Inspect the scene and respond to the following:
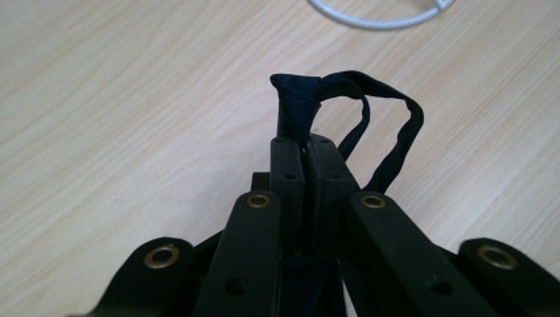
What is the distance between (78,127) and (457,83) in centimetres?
27.4

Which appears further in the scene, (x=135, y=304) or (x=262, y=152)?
(x=262, y=152)

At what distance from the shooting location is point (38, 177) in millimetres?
200

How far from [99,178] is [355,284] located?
0.191 metres

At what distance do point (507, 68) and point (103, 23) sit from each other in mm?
310

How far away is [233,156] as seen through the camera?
0.196 metres

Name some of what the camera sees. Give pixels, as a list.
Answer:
- dark cloth band [311,99]

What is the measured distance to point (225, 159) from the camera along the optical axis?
0.196m

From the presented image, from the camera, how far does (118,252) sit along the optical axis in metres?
0.183

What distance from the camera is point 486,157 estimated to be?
0.184 metres

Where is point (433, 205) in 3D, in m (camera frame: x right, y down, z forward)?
(0.096, 0.029, 0.179)

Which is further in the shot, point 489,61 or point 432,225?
point 489,61

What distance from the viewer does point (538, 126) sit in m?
0.187

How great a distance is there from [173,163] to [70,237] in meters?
0.082

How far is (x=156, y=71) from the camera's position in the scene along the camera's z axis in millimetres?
217

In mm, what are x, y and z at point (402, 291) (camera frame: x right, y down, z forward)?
(21, 23, 50)

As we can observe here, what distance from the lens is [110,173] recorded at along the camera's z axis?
198 millimetres

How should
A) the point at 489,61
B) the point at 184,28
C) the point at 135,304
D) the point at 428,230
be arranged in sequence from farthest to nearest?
the point at 184,28
the point at 489,61
the point at 428,230
the point at 135,304
